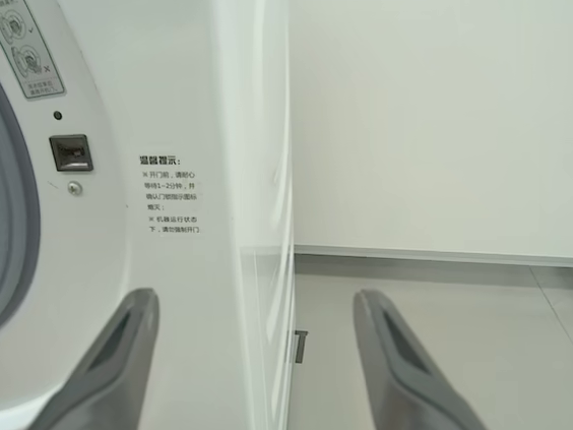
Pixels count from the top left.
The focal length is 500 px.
1. When you look at this photo, can you tell me which of the two, pixel x=54, y=250 or pixel x=402, y=243, is positioned farther away from the camera that took it?
pixel x=402, y=243
2. If I'm looking through this camera, how far away is pixel x=269, y=323?
395 millimeters
3. Estimate how far pixel x=402, y=243 lies from pixel x=269, y=323 in the physical scene.
567 millimeters
